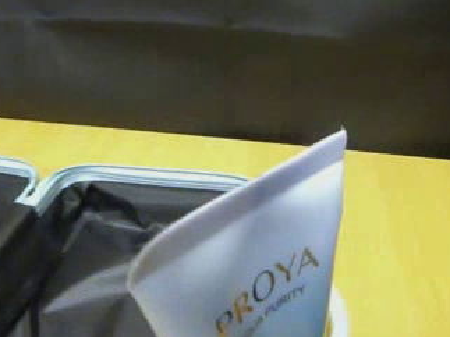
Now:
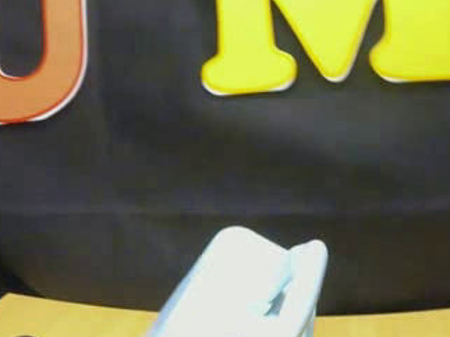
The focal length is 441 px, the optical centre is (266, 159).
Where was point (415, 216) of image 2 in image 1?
[292, 45]
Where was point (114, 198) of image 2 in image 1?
[24, 12]
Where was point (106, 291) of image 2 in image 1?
[5, 103]
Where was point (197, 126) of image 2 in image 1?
out of view
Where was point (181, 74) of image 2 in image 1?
out of view
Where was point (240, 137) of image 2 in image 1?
out of view
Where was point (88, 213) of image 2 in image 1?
out of view
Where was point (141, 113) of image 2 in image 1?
out of view
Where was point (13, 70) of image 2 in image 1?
out of view
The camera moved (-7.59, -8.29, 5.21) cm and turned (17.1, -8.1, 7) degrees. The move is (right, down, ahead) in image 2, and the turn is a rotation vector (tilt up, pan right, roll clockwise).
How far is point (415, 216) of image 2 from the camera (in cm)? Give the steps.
In image 1: (292, 45)
Lens distortion: too large to triangulate
Estimated depth ≈ 49.2 cm
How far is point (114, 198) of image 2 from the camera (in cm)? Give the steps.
In image 1: (24, 12)
Lens distortion: too large to triangulate
Estimated depth ≈ 54.6 cm
